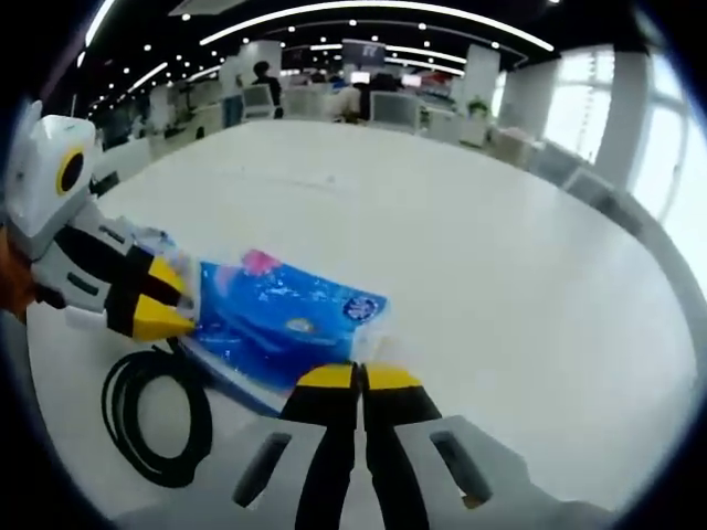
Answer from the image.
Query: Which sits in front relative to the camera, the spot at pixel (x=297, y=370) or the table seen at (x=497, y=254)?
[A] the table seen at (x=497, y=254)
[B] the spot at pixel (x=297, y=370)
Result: B
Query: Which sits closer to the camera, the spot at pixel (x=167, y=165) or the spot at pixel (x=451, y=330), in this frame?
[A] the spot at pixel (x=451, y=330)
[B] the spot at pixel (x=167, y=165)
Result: A
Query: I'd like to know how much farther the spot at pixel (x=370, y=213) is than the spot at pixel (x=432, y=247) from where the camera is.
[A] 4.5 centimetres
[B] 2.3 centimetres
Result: A
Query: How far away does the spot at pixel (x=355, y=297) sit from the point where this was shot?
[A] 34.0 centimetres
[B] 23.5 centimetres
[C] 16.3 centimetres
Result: C
